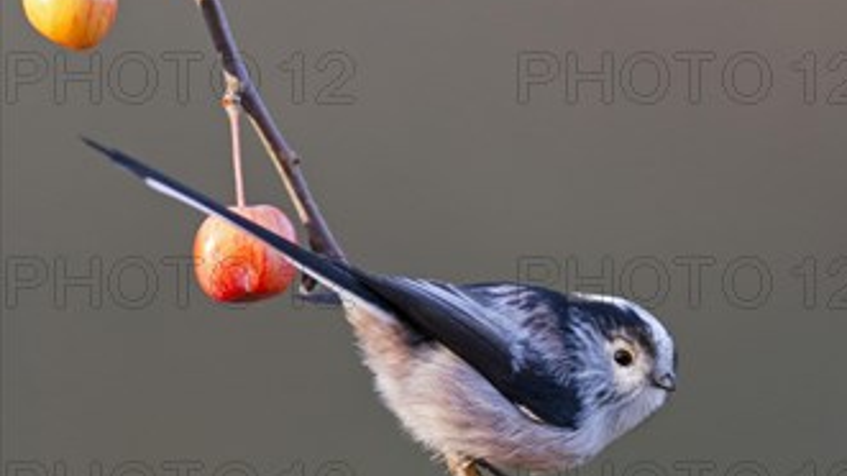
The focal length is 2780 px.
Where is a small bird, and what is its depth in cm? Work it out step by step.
Location: (484, 367)
Endpoints: (85, 142), (623, 433)
Size in pixels = √((623 - 85)² + (433 - 142)²) = 612 px
True size ≈ 14.7 cm
Distance = focal length · true size / size in pixels = 2780 · 14.7 / 612 = 66.8 cm
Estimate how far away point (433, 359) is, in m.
0.658
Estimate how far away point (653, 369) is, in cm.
67.7
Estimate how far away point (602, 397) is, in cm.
68.4
